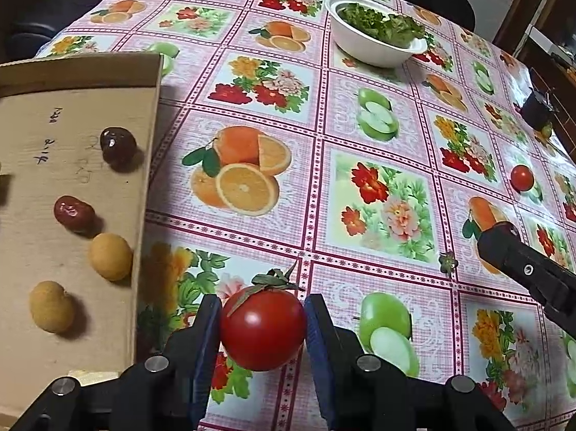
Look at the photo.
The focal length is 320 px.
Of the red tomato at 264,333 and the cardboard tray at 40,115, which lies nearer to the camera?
The red tomato is nearer the lens.
